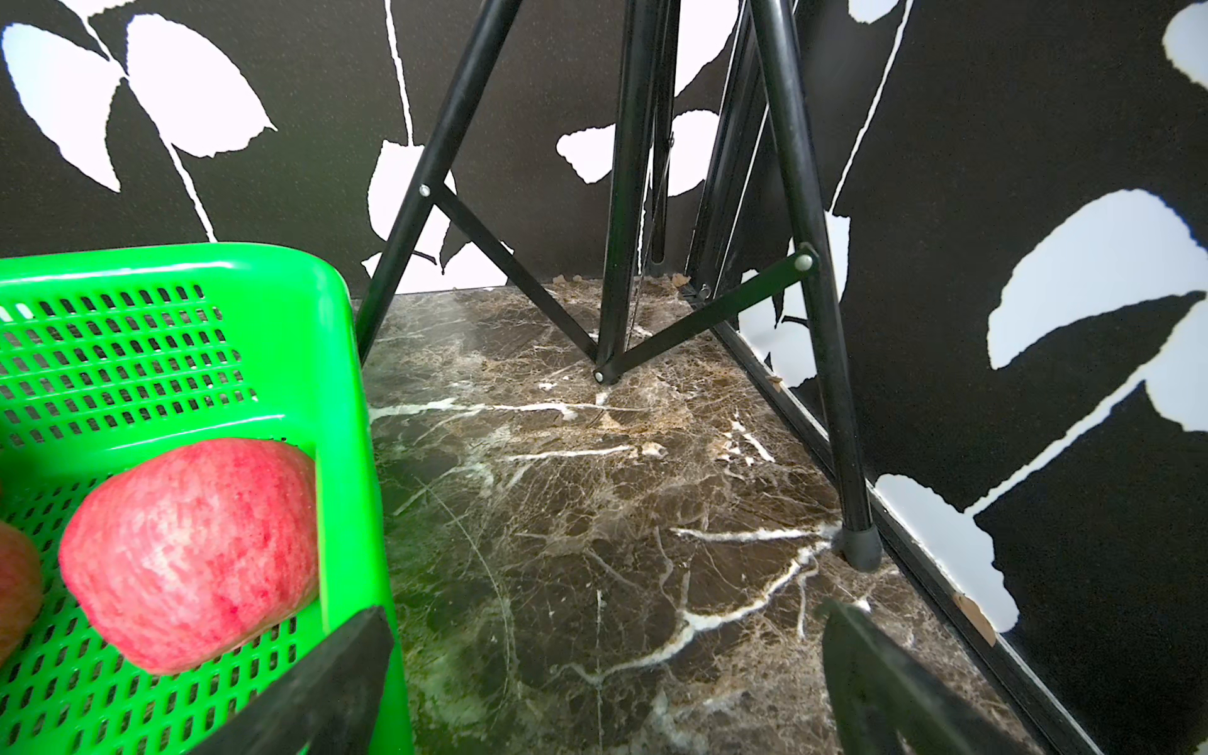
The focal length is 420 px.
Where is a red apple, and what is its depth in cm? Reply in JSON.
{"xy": [190, 541], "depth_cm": 13.7}
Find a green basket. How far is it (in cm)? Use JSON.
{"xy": [165, 347], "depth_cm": 23.0}
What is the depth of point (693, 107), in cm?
40.3
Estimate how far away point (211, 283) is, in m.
0.227
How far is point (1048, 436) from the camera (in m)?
0.229
